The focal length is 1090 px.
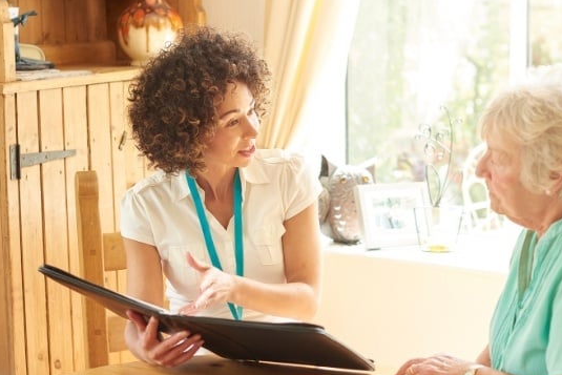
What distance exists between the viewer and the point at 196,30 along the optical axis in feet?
7.64

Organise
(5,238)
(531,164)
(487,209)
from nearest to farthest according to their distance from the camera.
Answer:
(531,164)
(5,238)
(487,209)

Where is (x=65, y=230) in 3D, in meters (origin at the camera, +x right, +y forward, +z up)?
(-0.60, 3.07, -0.12)

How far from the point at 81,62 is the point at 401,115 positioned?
1.06m

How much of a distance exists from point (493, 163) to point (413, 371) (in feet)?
1.15

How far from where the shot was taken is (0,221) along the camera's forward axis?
9.52 feet

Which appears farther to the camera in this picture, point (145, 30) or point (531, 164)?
point (145, 30)

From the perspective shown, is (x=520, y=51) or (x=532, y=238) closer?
(x=532, y=238)

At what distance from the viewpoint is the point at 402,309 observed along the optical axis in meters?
3.22

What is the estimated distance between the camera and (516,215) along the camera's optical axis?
1702 millimetres

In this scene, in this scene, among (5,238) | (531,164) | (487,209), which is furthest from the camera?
(487,209)

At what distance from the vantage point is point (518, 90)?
5.42ft

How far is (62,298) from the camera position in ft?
10.1

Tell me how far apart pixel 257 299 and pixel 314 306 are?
7.5 inches

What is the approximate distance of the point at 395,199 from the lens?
3.34 metres

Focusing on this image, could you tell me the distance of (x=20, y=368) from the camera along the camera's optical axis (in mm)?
2952

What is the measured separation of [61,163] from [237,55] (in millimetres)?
966

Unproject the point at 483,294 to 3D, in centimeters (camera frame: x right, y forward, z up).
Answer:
(57, 304, -30)

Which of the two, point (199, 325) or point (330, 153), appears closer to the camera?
point (199, 325)

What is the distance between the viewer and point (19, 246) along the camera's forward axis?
9.58ft

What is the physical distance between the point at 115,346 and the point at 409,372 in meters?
0.74

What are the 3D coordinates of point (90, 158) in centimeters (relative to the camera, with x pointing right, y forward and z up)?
(-54, 315, 8)

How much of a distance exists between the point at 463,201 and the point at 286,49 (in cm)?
74
